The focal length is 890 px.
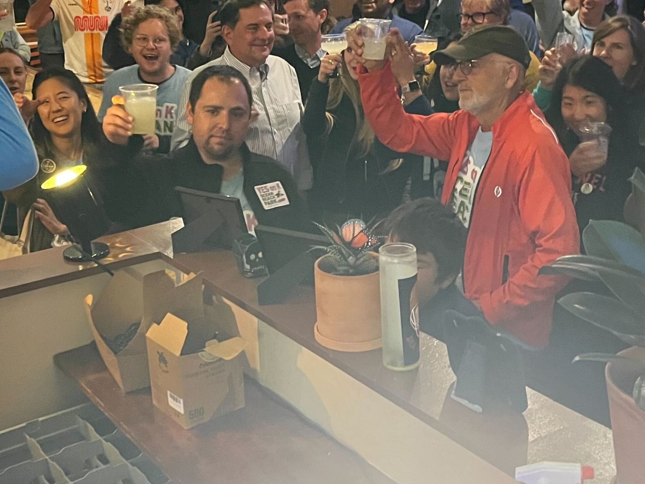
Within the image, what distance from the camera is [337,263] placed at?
159 cm

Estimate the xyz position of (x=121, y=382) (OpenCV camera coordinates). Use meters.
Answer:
(-0.46, 0.32, 2.05)

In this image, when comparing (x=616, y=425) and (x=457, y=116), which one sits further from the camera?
(x=457, y=116)

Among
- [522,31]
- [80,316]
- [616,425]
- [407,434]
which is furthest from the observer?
[522,31]

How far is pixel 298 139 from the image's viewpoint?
2.99 meters

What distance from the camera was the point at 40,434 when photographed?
7.18ft

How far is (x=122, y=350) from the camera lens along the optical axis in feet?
6.75

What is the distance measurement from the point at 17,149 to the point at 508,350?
0.78m

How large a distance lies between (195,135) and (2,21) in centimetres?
259

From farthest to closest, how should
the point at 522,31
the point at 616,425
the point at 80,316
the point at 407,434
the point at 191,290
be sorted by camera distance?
the point at 522,31
the point at 80,316
the point at 191,290
the point at 407,434
the point at 616,425

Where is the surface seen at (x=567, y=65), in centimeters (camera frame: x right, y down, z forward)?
(71, -52, 260)

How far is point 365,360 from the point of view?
5.13ft

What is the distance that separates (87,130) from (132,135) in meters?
0.15

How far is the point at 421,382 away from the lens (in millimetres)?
1484

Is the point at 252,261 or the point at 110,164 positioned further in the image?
the point at 110,164

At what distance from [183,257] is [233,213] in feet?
0.58

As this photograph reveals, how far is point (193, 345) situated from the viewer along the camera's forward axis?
188 cm

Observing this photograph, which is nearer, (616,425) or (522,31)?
(616,425)

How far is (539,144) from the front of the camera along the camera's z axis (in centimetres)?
166

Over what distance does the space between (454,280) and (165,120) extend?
148cm

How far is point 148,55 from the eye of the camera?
10.1ft

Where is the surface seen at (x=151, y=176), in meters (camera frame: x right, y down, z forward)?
(-0.49, -0.19, 2.53)
